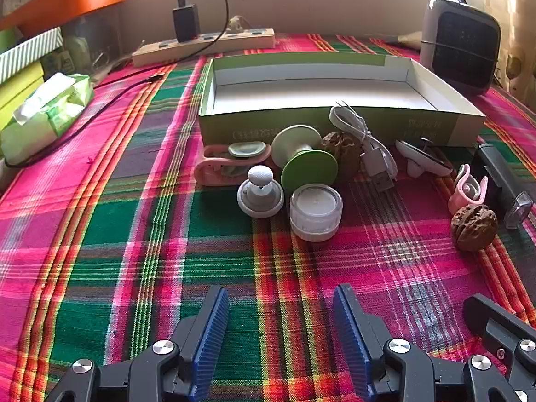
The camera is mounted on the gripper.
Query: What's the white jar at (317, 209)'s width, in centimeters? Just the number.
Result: 2.6
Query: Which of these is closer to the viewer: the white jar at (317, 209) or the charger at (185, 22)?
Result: white jar
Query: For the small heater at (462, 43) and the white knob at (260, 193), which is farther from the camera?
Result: small heater
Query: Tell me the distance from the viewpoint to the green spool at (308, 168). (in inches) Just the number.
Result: 6.0
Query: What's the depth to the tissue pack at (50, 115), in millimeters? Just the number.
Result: 213
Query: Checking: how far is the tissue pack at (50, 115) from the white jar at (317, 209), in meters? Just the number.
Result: 0.292
